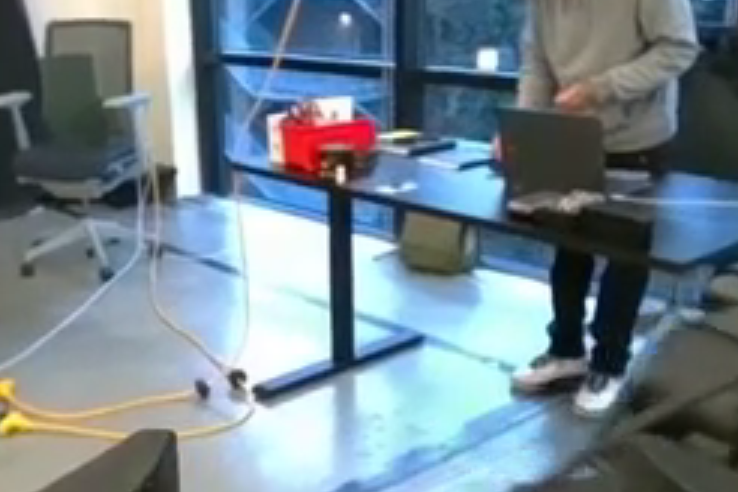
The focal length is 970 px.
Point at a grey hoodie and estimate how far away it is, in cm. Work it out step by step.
Position in the image: (607, 25)
Endpoints: (528, 5), (698, 56)
Span in the image = sqrt((698 - 528)^2 + (56 - 5)^2) = 177 px
Physical span: about 47.7 cm
Distance = focal length * physical span / span in the image = 970 * 47.7 / 177 = 261.4 cm
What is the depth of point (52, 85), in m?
4.708
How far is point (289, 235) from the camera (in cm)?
503.6
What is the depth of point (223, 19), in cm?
544.9
